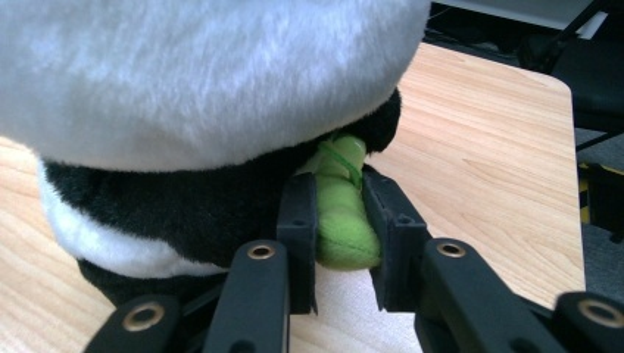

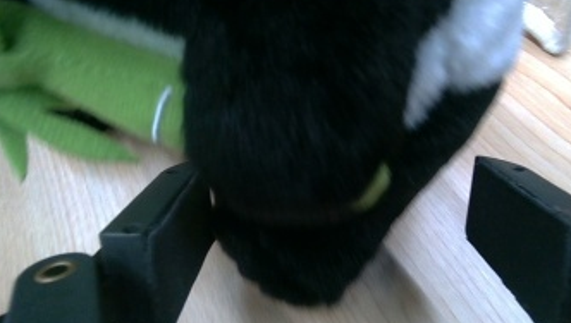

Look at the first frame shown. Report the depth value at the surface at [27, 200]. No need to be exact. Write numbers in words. Twenty centimetres
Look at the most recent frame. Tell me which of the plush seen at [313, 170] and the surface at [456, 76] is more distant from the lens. The surface at [456, 76]
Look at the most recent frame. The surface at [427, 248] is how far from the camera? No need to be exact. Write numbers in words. Twelve centimetres
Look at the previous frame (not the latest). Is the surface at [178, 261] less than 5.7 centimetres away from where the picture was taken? No
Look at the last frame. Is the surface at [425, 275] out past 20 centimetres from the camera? No
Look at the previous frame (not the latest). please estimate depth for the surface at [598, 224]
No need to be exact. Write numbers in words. One hundred one centimetres
